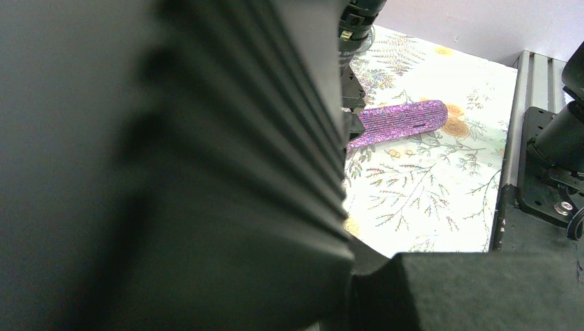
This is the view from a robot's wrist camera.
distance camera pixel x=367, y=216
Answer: 280 mm
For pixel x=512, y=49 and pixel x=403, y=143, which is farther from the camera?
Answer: pixel x=512, y=49
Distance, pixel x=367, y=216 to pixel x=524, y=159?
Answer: 208 mm
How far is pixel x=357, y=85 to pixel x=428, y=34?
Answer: 477 mm
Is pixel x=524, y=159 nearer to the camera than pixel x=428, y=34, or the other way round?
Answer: pixel x=524, y=159
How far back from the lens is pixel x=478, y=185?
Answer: 315 mm
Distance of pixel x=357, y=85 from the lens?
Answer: 246 mm
